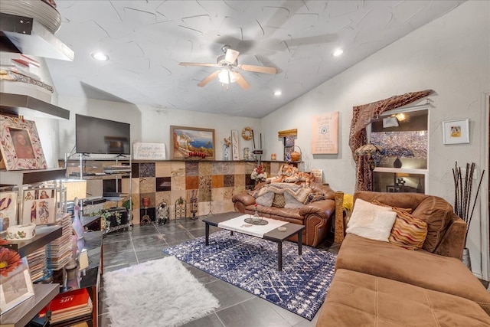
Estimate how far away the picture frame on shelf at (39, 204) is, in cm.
117.2
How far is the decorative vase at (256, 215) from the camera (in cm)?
326.6
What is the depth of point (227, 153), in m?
5.758
